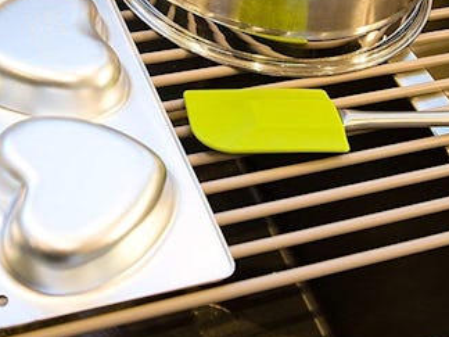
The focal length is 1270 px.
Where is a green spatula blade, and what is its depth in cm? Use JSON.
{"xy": [265, 121], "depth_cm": 65.8}
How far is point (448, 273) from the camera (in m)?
0.687
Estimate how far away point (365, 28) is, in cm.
70.4
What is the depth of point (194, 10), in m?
0.705
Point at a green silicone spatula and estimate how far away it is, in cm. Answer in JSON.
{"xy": [334, 122], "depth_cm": 66.4}
